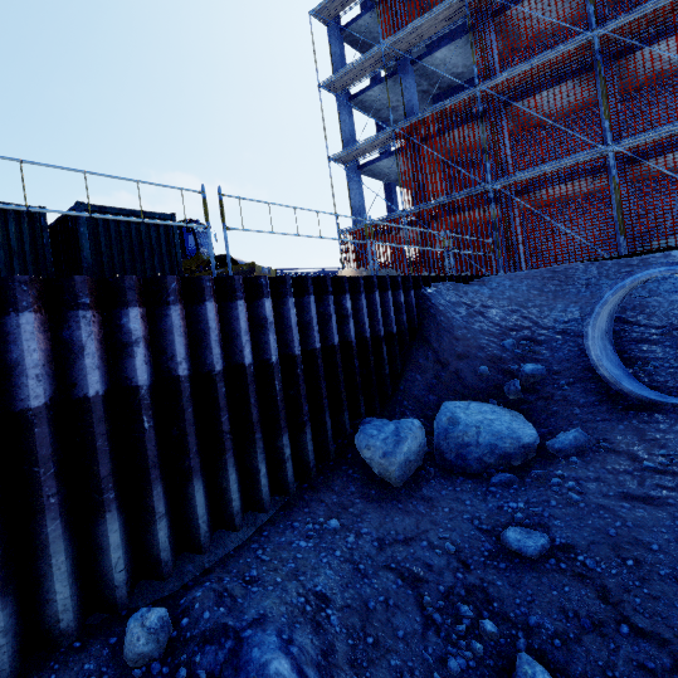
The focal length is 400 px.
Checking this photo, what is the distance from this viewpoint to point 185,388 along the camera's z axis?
4.80 metres

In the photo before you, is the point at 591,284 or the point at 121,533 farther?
the point at 591,284

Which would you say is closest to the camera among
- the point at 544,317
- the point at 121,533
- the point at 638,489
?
the point at 121,533

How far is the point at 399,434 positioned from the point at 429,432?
55.3 inches

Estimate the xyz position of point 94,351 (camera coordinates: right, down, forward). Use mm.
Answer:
(-2531, 123, 4024)

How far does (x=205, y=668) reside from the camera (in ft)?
11.8

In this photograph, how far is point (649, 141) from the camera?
1419 centimetres

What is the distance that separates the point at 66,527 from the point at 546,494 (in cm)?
548

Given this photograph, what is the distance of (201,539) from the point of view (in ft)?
16.0

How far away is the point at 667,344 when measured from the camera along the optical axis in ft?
24.6

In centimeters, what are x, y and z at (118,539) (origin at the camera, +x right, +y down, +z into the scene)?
(-228, 206, 413)

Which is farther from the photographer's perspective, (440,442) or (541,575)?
(440,442)

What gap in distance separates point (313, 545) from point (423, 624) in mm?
1463

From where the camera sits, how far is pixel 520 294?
11.0 m

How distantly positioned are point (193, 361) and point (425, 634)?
3.87 meters

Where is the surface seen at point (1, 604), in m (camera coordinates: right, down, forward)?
(-2.88, 2.26, 3.37)

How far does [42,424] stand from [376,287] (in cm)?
611

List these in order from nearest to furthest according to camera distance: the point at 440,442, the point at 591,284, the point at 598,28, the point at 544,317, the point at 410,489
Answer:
the point at 410,489
the point at 440,442
the point at 544,317
the point at 591,284
the point at 598,28

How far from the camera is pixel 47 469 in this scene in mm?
3659

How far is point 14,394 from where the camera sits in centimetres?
355

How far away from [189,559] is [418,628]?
8.63 feet

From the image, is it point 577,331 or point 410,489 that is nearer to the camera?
point 410,489

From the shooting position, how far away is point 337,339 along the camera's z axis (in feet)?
23.5
